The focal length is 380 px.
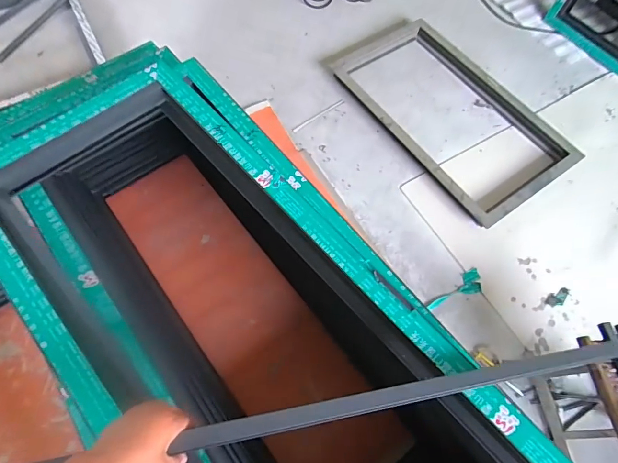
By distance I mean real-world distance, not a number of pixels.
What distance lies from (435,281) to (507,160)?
635 mm

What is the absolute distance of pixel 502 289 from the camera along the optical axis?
136.8cm

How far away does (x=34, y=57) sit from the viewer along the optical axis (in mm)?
1741

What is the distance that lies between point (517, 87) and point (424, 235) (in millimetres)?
1011

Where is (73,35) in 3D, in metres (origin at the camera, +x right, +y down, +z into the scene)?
(-1.089, -0.909, 1.772)

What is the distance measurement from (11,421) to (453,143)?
1.815 metres

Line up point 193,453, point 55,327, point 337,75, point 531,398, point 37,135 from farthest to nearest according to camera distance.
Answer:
point 337,75 > point 531,398 > point 37,135 > point 55,327 > point 193,453

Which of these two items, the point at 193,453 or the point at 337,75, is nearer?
the point at 193,453

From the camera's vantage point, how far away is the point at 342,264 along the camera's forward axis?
662 millimetres

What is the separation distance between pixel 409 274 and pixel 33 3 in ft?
6.925

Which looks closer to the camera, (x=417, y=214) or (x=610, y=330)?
(x=610, y=330)

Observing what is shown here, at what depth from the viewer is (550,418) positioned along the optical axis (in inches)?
45.89

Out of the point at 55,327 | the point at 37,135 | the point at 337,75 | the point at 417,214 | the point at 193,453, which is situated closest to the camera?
the point at 193,453

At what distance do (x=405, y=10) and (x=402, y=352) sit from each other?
6.106ft

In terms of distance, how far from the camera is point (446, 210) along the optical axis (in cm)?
148.9

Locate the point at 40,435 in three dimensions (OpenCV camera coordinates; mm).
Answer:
(-791, 603, 1128)

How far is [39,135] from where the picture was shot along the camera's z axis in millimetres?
747

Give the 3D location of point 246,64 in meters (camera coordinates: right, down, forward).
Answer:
(-0.290, -0.772, 1.767)

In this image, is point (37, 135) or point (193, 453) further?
point (37, 135)

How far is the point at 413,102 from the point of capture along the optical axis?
1.685 meters

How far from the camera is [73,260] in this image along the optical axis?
71.4 cm

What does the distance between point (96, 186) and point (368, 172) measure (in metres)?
1.003

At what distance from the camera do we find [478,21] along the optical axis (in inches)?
73.97
